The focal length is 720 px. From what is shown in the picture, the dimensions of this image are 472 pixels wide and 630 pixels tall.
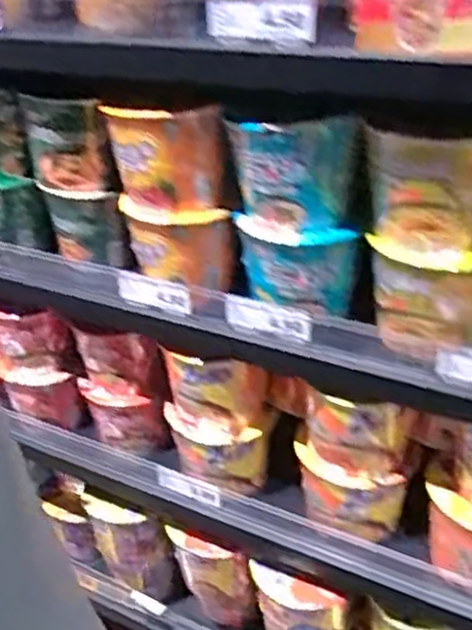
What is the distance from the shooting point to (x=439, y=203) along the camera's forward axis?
61.8cm

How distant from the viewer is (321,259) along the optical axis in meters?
0.691

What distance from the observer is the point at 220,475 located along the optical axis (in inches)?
35.08

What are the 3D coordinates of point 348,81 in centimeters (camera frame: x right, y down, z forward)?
(8.8, -18.3, 57.3)

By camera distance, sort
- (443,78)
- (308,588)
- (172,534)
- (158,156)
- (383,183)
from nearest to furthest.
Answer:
1. (443,78)
2. (383,183)
3. (158,156)
4. (308,588)
5. (172,534)

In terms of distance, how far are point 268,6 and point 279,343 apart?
31.2 cm

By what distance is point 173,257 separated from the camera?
0.767m

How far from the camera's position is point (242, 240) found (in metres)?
0.740

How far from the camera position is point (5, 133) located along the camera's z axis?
85.4 cm

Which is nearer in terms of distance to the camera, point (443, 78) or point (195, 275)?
point (443, 78)

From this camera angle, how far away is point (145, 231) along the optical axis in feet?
2.474

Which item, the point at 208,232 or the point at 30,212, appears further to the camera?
the point at 30,212

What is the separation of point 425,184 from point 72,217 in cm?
41.6

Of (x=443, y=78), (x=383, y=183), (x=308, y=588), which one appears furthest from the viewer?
(x=308, y=588)

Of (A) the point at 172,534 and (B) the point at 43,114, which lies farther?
(A) the point at 172,534

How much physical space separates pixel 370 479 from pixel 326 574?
15.5 cm

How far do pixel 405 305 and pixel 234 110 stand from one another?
0.238 m

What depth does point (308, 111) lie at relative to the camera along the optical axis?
62.2cm

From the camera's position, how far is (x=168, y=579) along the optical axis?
3.568 ft

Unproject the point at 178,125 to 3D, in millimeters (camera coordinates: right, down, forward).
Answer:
(-54, -178, 681)

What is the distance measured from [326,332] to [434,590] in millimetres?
322

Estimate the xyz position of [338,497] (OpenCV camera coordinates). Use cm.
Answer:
(11.6, 20.7, 80.7)

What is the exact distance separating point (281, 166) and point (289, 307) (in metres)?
0.142
